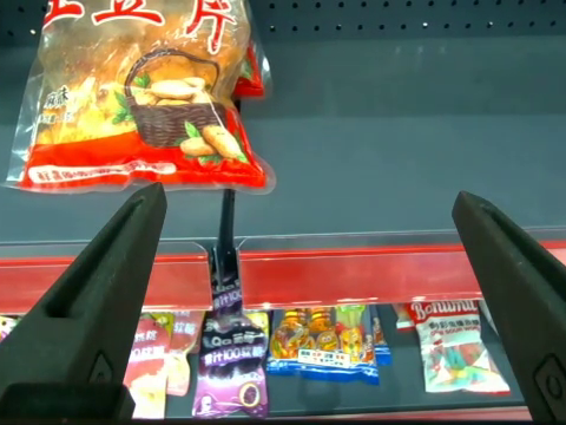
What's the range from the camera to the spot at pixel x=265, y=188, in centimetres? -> roughly 27.6 centimetres
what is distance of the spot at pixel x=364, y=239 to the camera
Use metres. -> roughly 0.244 metres
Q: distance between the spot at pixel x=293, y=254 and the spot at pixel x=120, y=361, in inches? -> roughly 6.1 inches
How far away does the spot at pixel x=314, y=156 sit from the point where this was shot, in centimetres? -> roughly 30.2 centimetres
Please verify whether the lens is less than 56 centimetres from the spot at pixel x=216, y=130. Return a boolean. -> true
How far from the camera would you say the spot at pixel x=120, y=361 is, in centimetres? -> roughly 8.7 centimetres
